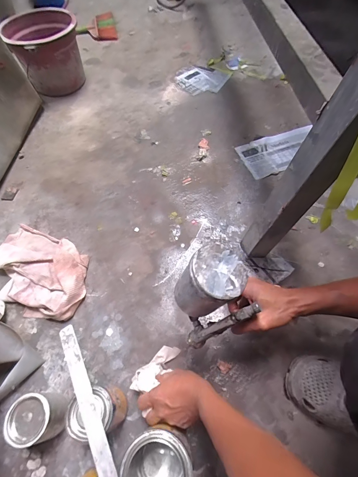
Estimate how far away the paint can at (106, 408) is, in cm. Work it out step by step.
Edge pixels: (66, 414), (126, 414)
Physical size: about 10.7 cm
Size in pixels = 126 - 66 = 60 px
Focal length: about 270 px
Distance = focal length * physical size / size in pixels = 270 * 10.7 / 60 = 48.1 cm
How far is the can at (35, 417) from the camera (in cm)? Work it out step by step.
Edge pixels: (3, 422), (65, 422)
Physical size: about 11.2 cm
Size in pixels = 65 - 3 = 62 px
Distance = focal length * physical size / size in pixels = 270 * 11.2 / 62 = 48.8 cm
